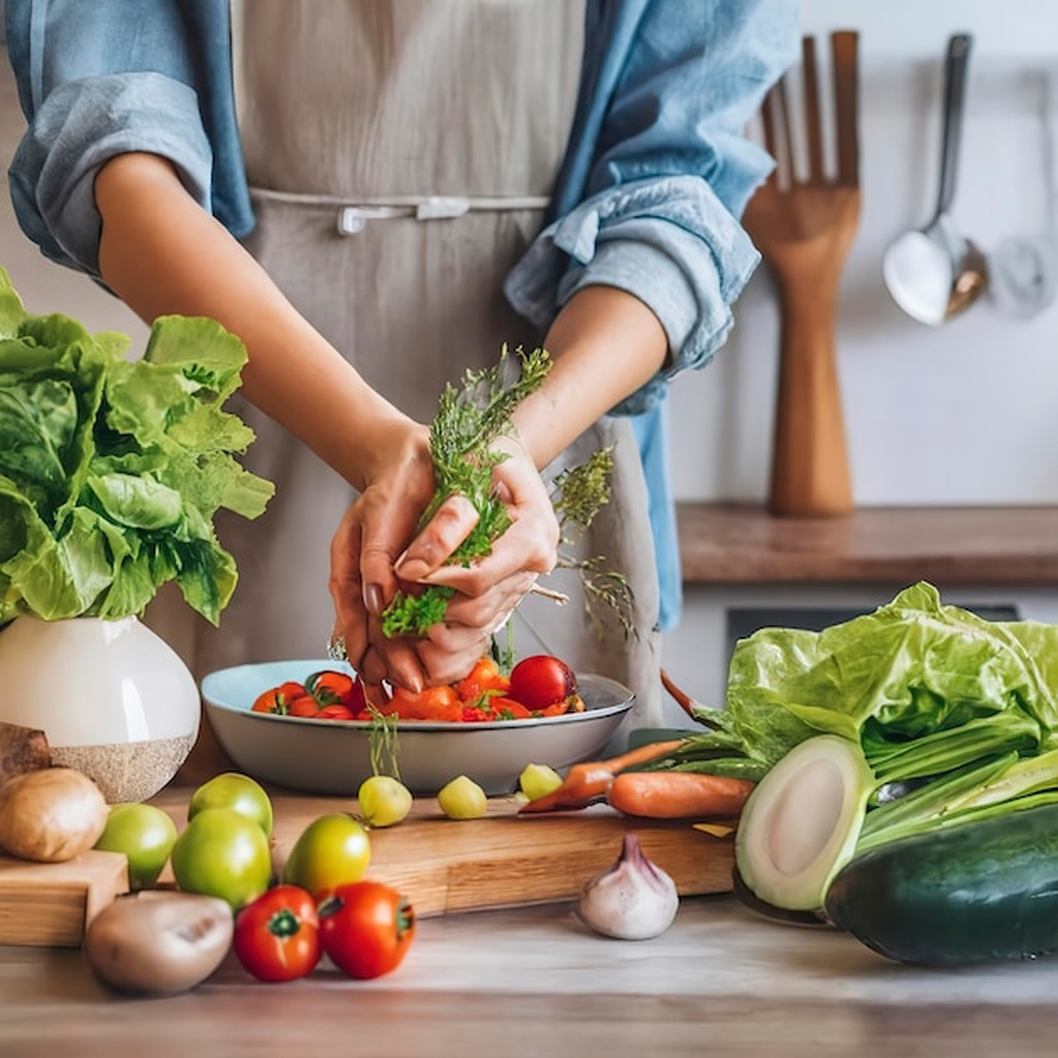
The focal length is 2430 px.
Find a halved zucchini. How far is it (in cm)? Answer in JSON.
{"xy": [803, 822], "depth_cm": 120.9}
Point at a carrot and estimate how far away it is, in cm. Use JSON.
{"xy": [597, 778], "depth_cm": 131.0}
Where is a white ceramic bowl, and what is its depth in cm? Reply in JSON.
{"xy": [418, 741], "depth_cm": 135.7}
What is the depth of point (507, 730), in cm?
135.8
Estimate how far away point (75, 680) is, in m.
1.27
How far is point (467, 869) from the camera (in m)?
1.23
